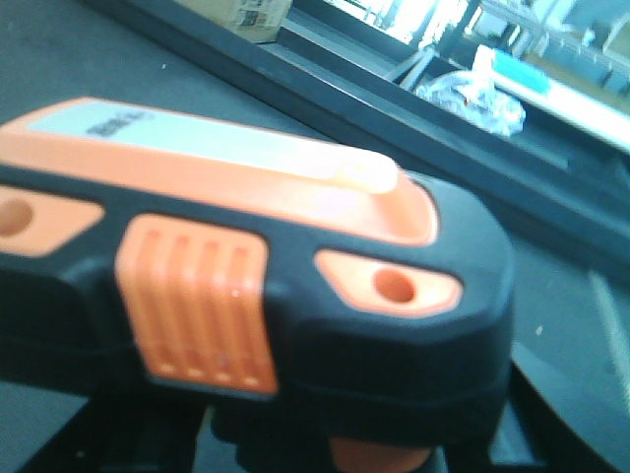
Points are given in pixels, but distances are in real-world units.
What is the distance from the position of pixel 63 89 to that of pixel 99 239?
2.178 feet

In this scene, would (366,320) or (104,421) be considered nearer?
(366,320)

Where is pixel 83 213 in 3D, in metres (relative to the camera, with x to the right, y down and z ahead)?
(-0.032, -0.001, 0.068)

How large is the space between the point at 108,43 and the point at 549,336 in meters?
0.76

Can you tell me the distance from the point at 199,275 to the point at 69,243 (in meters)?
0.02

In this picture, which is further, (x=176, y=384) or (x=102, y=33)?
(x=102, y=33)

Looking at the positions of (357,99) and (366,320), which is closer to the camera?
(366,320)

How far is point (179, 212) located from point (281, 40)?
3.507ft

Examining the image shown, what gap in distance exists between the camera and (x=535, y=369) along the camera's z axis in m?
0.09

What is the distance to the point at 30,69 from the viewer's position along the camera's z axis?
0.64 m

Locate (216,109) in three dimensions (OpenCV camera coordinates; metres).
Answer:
(-0.154, -0.169, 0.743)

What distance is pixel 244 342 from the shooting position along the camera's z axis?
6.6 cm

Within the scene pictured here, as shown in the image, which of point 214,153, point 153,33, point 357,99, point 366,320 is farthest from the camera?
point 153,33

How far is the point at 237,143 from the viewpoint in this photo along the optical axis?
93mm

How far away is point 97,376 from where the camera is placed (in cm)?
7.3

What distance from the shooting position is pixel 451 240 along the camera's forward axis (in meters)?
0.07

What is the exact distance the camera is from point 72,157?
2.99 inches

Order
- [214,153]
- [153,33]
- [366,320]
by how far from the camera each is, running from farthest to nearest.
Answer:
[153,33] → [214,153] → [366,320]

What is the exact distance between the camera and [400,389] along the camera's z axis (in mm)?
65

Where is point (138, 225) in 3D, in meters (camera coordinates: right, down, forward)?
(-0.024, 0.001, 0.066)

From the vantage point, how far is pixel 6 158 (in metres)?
0.07

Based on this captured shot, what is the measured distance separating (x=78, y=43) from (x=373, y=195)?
80.4 cm
